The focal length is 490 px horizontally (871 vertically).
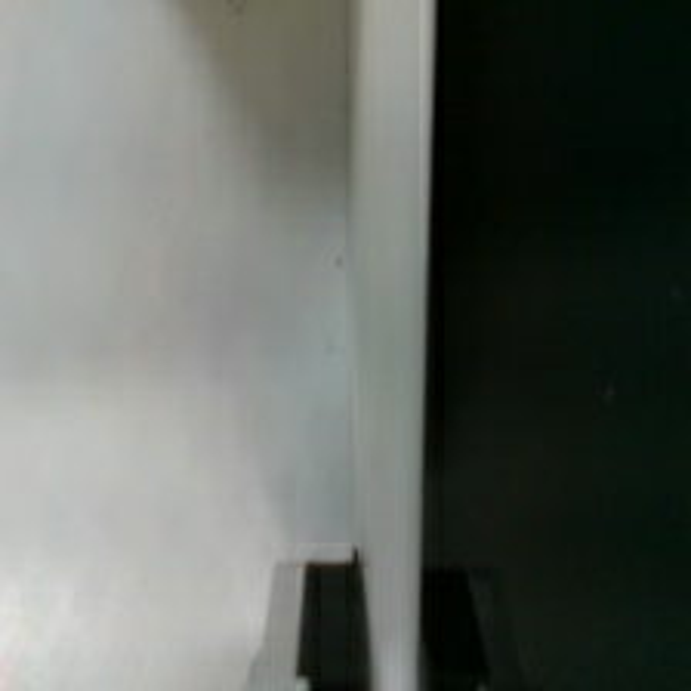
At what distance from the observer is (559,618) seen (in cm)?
12.8

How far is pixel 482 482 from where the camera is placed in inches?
4.64
